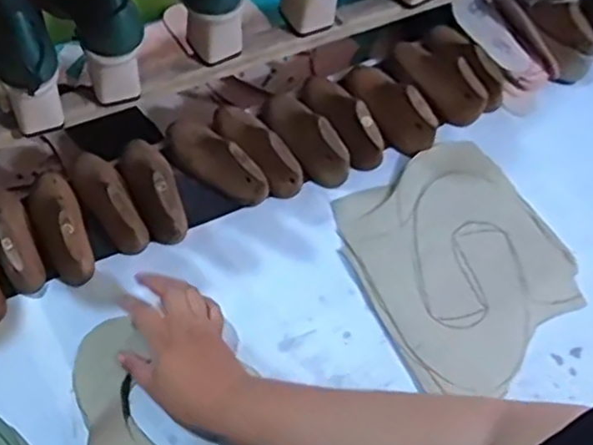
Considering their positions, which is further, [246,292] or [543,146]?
[543,146]

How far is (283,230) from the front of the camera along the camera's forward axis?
29.30 inches

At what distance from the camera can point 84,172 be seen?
699 mm

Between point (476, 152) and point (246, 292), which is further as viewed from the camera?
point (476, 152)

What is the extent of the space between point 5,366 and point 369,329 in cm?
37.4

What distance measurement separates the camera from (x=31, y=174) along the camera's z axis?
87.4 cm

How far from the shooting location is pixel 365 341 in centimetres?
69.2

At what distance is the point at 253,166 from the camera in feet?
2.345

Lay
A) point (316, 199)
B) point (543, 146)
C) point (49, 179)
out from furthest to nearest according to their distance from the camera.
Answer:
point (543, 146) > point (316, 199) > point (49, 179)

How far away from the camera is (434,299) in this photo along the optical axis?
0.715 metres

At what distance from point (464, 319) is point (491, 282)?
0.183ft

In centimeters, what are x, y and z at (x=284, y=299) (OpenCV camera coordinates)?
(-1.3, 8.0, 69.4)

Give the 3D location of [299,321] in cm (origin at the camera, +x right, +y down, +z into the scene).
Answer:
(0.1, 10.2, 68.5)

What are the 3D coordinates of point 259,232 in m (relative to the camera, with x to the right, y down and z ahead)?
(-0.042, 0.011, 0.736)

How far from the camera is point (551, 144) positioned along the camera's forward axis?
85.3cm

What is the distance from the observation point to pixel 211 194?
748 millimetres

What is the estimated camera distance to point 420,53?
86.3cm

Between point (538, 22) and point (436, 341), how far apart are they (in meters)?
0.436

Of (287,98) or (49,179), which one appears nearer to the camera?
(49,179)

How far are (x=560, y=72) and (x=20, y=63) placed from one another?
642mm

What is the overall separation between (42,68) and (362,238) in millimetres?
378

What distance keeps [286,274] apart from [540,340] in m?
0.261

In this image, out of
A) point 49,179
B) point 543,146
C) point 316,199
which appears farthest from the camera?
point 543,146
